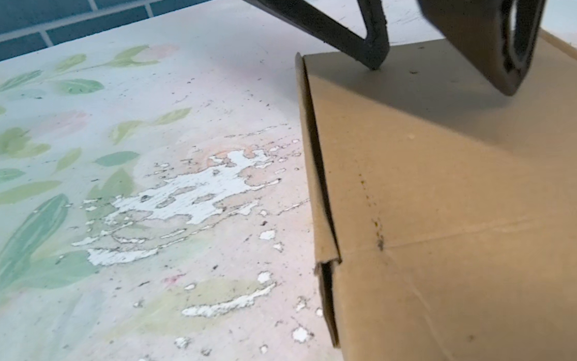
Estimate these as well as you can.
Report the depth value at the point at (76, 272).
A: 61 centimetres
B: 34 centimetres
C: 110 centimetres
D: 19 centimetres
Answer: D
How far would I have to move to get from the point at (24, 328) to the point at (198, 218) in a straight line?
A: 14 centimetres
B: 8 centimetres
Answer: B
Looking at this photo, what's the depth of the point at (94, 181)?
A: 25 centimetres
B: 14 centimetres
C: 43 centimetres
Answer: A
